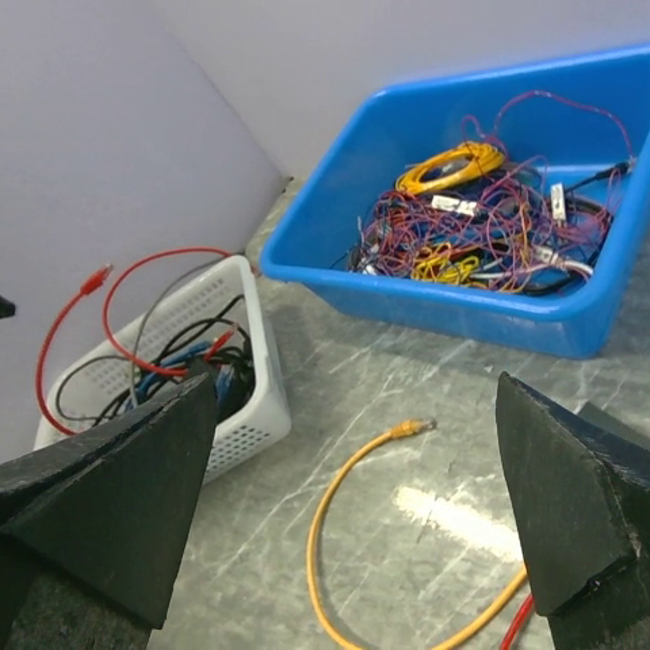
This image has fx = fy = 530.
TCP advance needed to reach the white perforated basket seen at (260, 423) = 187 mm.
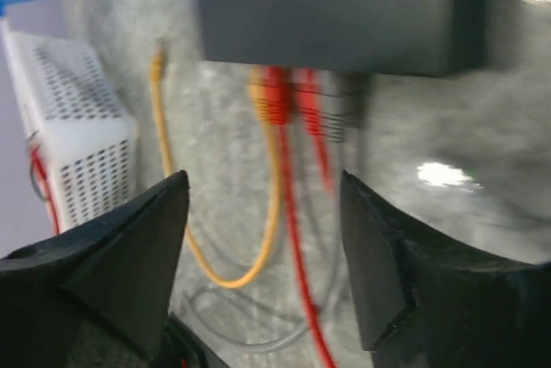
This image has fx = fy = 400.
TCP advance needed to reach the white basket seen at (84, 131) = 191 mm.
